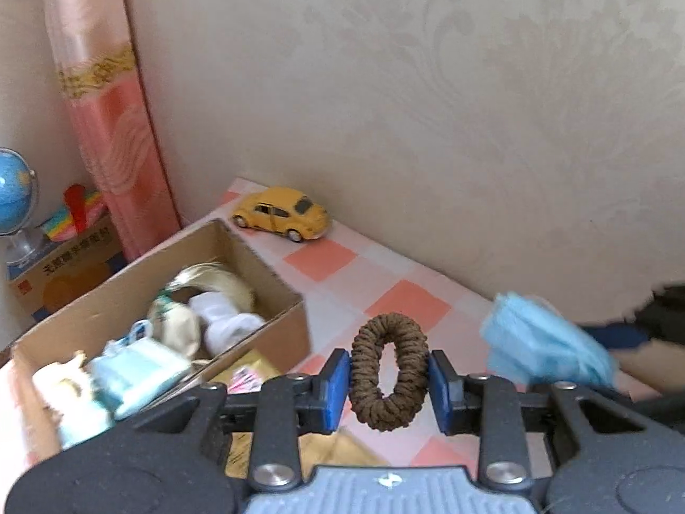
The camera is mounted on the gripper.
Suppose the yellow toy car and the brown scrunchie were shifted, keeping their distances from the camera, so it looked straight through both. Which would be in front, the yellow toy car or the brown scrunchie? The brown scrunchie
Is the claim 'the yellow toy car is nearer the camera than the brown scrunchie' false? Yes
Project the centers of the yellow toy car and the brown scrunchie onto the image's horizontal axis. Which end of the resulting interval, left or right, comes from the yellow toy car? Left
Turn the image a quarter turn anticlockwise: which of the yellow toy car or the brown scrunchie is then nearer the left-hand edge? The yellow toy car
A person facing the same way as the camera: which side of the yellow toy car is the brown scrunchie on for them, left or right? Right
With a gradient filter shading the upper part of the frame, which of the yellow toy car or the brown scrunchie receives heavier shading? The yellow toy car
